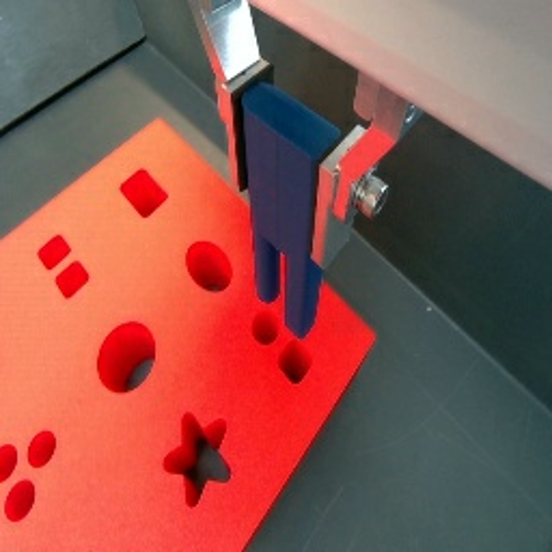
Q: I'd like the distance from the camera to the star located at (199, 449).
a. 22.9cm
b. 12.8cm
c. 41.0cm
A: a
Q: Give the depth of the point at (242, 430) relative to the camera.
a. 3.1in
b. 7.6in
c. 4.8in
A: b
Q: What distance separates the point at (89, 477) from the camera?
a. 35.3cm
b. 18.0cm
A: b
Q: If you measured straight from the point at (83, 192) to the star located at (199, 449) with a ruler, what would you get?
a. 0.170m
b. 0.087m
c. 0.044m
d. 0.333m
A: a
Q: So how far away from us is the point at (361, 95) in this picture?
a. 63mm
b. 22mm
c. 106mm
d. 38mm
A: c
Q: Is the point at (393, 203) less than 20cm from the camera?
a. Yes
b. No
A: b
